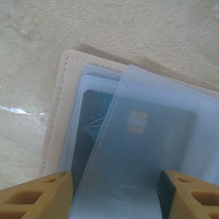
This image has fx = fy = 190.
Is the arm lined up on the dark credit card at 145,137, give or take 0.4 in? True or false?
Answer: False
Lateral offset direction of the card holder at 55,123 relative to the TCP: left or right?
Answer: left
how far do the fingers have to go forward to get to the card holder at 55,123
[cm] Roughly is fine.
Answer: 2
